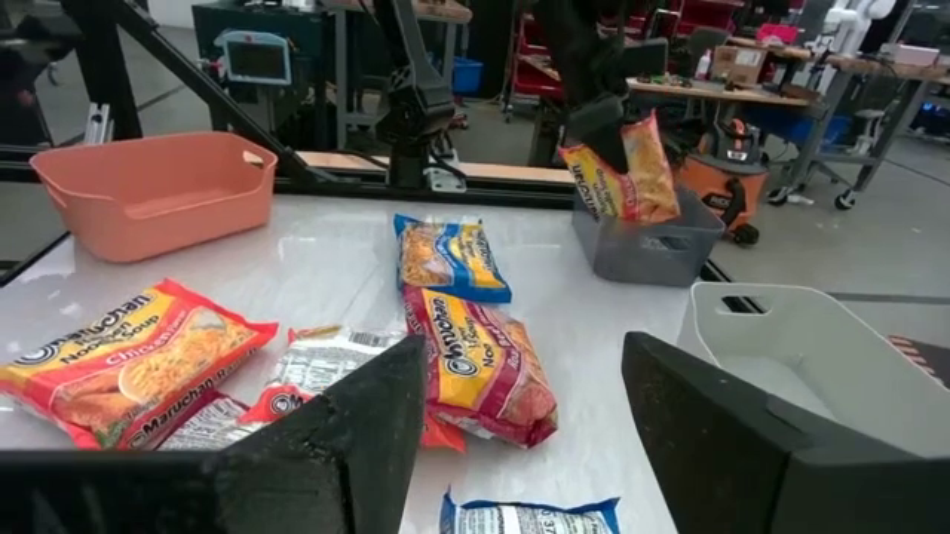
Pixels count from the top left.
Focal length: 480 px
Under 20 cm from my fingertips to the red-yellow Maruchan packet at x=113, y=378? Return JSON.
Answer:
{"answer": false}
